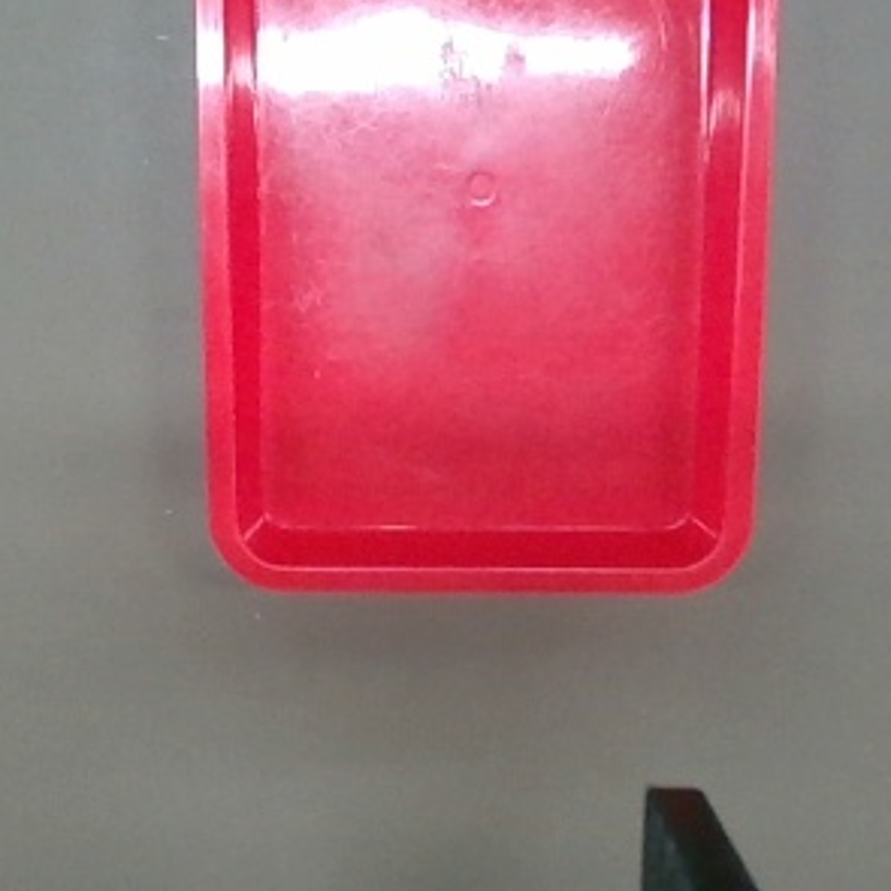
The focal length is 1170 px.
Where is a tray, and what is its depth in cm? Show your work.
Location: (484, 95)
Opposite edges: (203, 235), (765, 235)
Apparent span = 765 - 203 = 562 px
Physical span ≈ 26.1 cm
Depth = focal length × physical span / apparent span = 1170 × 26.1 / 562 = 54.3 cm
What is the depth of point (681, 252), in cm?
57.0
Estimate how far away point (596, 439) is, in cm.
58.6
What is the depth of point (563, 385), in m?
0.582
